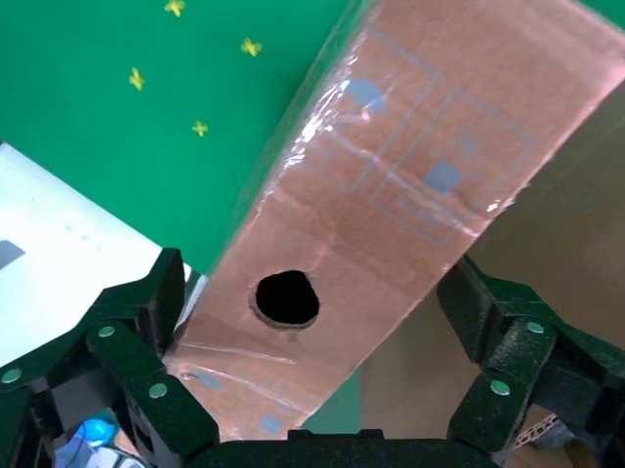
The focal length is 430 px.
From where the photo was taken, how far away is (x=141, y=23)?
310 millimetres

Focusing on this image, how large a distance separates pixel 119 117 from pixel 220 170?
0.10 meters

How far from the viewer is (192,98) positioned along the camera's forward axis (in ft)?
1.09

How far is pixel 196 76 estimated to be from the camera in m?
0.32

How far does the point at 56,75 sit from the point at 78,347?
328mm

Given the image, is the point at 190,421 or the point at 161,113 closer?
the point at 190,421

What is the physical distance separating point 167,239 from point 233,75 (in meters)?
0.17

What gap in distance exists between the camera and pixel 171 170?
0.36 metres

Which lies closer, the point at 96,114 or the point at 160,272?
the point at 160,272

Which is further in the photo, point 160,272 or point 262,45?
point 262,45

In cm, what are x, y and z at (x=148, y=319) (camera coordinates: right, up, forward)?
(-4.4, -2.3, 11.2)

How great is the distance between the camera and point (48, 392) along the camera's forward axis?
85 millimetres

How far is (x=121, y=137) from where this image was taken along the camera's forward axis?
0.36m

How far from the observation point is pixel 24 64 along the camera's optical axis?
0.34 m

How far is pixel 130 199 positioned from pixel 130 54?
128 millimetres

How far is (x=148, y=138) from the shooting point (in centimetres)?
35.3

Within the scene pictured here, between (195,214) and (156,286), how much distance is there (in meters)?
0.27

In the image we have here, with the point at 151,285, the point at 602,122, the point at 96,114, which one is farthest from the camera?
the point at 96,114

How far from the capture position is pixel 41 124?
14.18 inches

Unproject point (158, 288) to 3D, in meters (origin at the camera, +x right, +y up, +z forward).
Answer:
(-0.045, -0.016, 0.121)

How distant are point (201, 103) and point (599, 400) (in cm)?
31.3

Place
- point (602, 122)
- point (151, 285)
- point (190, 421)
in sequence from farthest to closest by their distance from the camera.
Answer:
1. point (602, 122)
2. point (151, 285)
3. point (190, 421)

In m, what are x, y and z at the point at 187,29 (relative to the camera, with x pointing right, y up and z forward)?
(-0.093, 0.151, 0.308)
